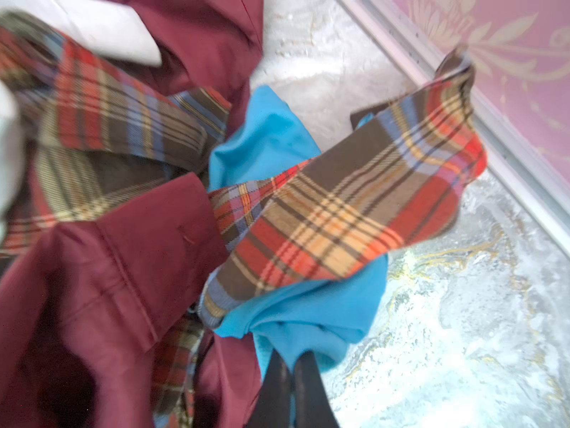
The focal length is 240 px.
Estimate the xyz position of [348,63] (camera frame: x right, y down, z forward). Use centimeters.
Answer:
(6.1, -13.4, 22.3)

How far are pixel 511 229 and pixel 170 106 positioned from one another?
25.8 centimetres

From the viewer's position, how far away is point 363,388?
18.7 cm

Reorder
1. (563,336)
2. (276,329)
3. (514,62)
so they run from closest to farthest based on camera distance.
1. (276,329)
2. (563,336)
3. (514,62)

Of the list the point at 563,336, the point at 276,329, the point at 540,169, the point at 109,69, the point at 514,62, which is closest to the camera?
the point at 276,329

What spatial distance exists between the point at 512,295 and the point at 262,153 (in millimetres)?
211

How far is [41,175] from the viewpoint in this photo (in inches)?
4.74

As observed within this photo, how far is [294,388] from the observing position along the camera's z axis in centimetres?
6.8

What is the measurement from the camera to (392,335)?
7.33 inches

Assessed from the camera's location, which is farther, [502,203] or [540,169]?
[540,169]

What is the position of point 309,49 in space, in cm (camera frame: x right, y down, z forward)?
(2.5, -15.5, 23.6)

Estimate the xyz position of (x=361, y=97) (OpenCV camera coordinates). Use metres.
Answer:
(0.070, -0.100, 0.216)

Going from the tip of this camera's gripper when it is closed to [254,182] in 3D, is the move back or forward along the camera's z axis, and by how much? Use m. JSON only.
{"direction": "forward", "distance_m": 0.078}

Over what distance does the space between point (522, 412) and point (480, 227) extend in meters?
0.117

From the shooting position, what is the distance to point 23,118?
112mm

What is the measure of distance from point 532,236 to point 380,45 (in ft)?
0.632

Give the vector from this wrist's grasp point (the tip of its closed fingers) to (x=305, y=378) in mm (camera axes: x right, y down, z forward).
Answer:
(5, -4, -26)

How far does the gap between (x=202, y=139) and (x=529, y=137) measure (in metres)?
0.290

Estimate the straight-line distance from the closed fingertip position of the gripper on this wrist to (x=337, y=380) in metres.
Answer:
0.130

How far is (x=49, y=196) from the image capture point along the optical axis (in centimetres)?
12.5

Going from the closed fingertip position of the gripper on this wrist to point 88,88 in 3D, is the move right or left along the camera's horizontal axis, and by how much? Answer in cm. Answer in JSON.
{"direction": "left", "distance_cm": 9.9}

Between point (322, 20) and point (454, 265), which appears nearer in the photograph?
point (454, 265)

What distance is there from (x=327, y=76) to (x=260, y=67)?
0.239 ft

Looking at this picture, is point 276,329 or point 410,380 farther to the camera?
point 410,380

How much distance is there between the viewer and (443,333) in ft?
0.582

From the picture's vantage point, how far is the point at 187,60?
21.3 cm

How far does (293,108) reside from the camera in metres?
0.232
